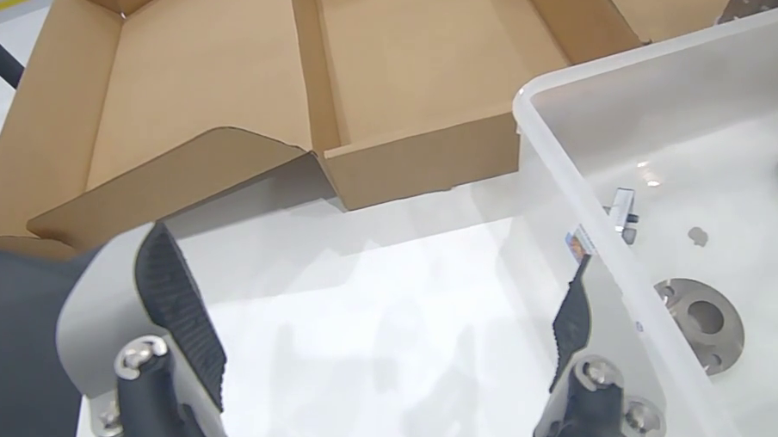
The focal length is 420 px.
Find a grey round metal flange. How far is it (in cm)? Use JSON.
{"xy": [701, 317], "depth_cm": 21.3}
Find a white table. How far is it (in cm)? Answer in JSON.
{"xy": [413, 211], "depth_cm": 29.0}
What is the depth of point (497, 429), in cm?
22.2
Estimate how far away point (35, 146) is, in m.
0.308
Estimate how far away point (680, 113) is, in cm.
26.3
